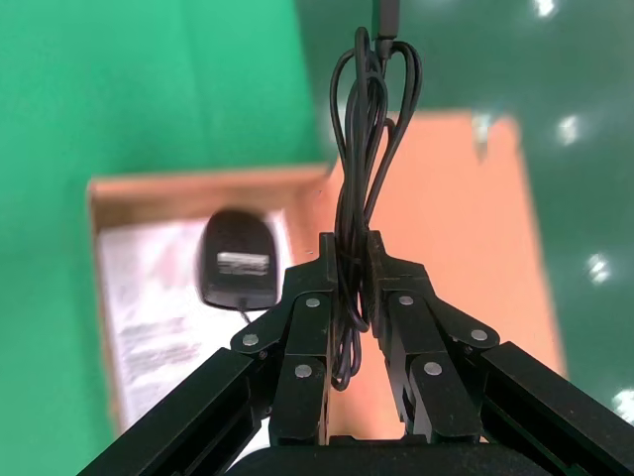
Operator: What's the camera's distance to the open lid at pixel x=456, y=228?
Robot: About 39.5 cm.
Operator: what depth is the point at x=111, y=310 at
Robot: It's about 30.6 cm away.
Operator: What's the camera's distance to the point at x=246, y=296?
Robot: Maybe 31.8 cm.
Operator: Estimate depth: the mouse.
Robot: 31.7 cm.
